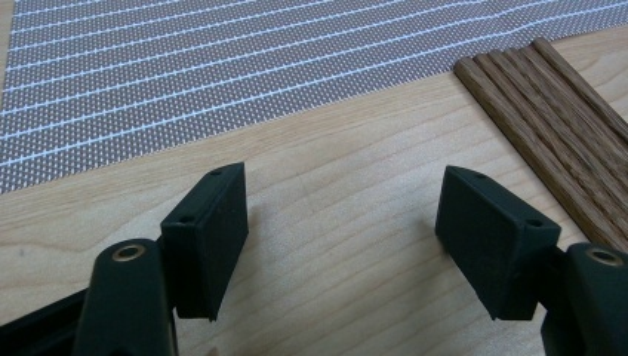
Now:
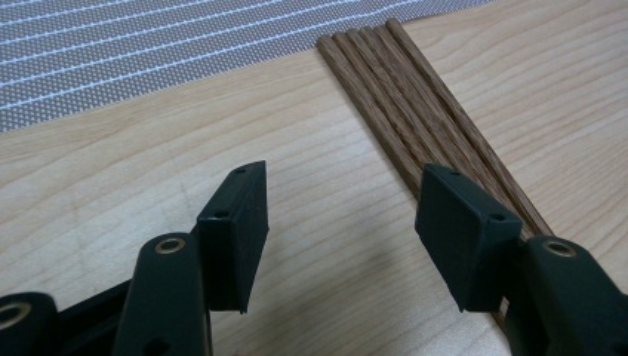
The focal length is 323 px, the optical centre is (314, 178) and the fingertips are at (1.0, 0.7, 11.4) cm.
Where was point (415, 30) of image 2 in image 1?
[563, 51]
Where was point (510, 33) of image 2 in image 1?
out of view
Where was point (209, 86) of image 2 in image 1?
[338, 113]
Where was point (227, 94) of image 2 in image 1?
[359, 122]
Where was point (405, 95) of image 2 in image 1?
[574, 130]
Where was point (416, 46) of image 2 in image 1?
[575, 70]
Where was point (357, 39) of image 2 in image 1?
[503, 62]
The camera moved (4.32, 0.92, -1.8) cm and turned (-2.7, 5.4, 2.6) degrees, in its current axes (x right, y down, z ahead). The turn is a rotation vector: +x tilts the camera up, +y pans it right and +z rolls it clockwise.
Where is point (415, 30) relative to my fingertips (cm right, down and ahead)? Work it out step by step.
Same point in image 1: (563, 51)
Lens distortion: small
Without the rotation = (563, 51) rotated by (2.7, -5.4, -2.6) degrees = (516, 32)
Disparity in x = 516 - 415 = 101 px
Pixels from centre = 516 - 314 = 202 px
Depth = (focal length * move right - pixels from centre * move ahead) / disparity = (323 * 4.32 - 202 * (-1.8)) / 101 = (1395.36 - (-363.6)) / 101 = 1758.96 / 101 = 17.4 cm
Right of the camera = (x - centre x) * depth / focal length = (415 - 314) * 17.4 / 323 = 5.4 cm
Down from the camera = (y - centre y) * depth / focal length = (30 - 178) * 17.4 / 323 = -8.0 cm
Offset = (right, down, depth) - fingertips = (5.4, -8.0, 17.4) - (1.0, 0.7, 11.4) = (4.4, -8.7, 6.0) cm
Between the fingers? no
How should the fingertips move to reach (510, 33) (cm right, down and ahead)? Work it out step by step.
Same point in image 1: out of view, so can't triangulate
Estimated depth ≈ 17.7 cm
Right of the camera ≈ 10.9 cm
Down from the camera ≈ -8.0 cm
Offset = (right, down, depth) - fingertips = (10.9, -8.0, 17.7) - (1.0, 0.7, 11.4) = (9.9, -8.7, 6.3) cm
Between the fingers? no
